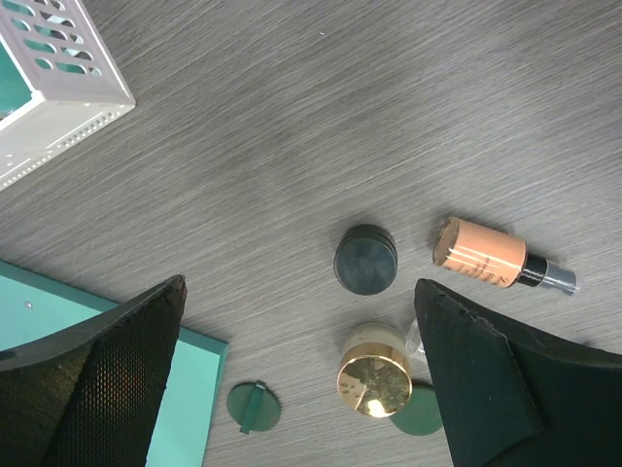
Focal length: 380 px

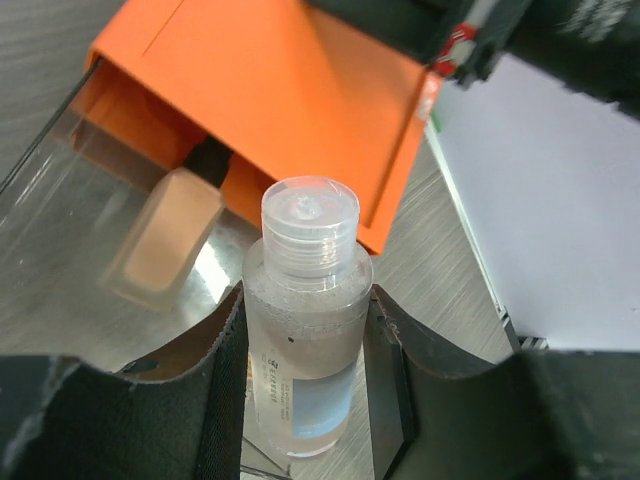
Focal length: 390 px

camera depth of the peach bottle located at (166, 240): 0.19 metres
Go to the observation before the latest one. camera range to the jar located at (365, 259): 0.27 metres
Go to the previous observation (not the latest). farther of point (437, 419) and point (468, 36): point (437, 419)
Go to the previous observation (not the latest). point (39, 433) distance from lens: 0.07 metres
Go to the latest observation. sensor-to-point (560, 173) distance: 0.48 metres
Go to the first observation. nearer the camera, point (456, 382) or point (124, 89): point (456, 382)
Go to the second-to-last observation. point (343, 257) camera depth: 0.27 metres
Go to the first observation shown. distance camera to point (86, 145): 0.32 metres
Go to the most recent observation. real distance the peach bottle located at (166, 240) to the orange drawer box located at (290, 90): 0.10 metres
